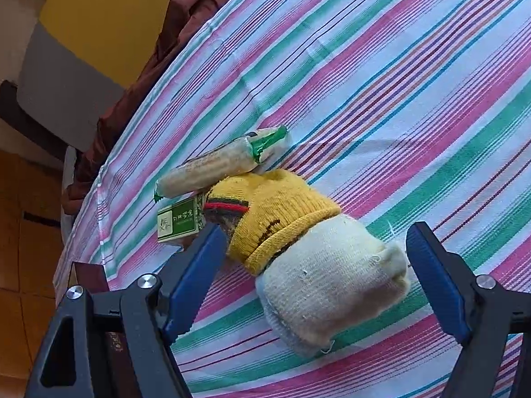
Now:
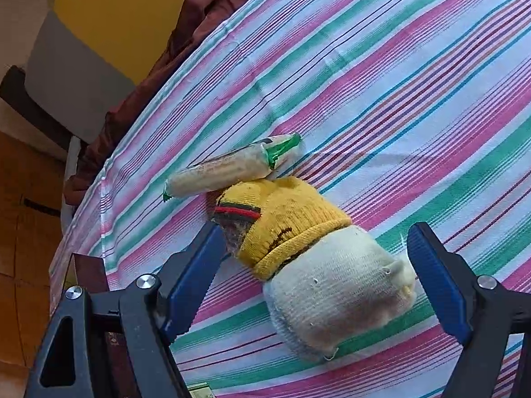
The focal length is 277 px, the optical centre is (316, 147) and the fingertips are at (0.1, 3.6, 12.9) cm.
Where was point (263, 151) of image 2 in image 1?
[247, 144]
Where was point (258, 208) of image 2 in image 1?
[246, 201]
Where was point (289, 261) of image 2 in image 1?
[279, 253]
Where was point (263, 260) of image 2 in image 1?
[254, 254]
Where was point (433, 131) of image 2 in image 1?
[420, 115]
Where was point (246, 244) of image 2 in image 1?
[235, 238]
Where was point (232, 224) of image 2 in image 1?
[221, 220]
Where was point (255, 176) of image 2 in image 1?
[241, 170]
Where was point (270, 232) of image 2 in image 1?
[258, 225]
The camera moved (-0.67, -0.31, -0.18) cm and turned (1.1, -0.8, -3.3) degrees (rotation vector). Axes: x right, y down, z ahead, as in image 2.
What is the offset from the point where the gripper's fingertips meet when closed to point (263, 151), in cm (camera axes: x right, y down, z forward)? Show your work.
Same point in image 1: (247, 144)
Lens distortion: small
Without the rotation = (247, 144) rotated by (-1.1, 0.8, 3.3) degrees = (251, 145)
Disparity in x = 251 − 263 = -12 px
Pixels from centre = 251 − 316 = -65 px
Depth = (focal length × move right − pixels from centre × move ahead) / disparity = (277 × (-0.67) − (-65) × (-0.18)) / (-12) = (-185.59 − 11.7) / (-12) = -197.29 / (-12) = 16.4 cm
Right of the camera = (x − centre x) × depth / focal length = (263 − 316) × 16.4 / 277 = -3.1 cm
Down from the camera = (y − centre y) × depth / focal length = (151 − 147) × 16.4 / 277 = 0.2 cm
Offset = (right, down, depth) − fingertips = (-3.1, 0.2, 16.4) − (0.1, 3.6, 12.9) = (-3.2, -3.4, 3.5) cm
Would closing now pinch that exact spot? no
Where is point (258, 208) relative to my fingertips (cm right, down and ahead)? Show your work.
Same point in image 1: (246, 201)
Lens distortion: too large to triangulate
Depth by eye ≈ 15.2 cm
Right of the camera = (x − centre x) × depth / focal length = (258 − 316) × 15.2 / 277 = -3.2 cm
Down from the camera = (y − centre y) × depth / focal length = (208 − 147) × 15.2 / 277 = 3.3 cm
Offset = (right, down, depth) − fingertips = (-3.2, 3.3, 15.2) − (0.1, 3.6, 12.9) = (-3.3, -0.3, 2.3) cm
Would closing now pinch that exact spot? no
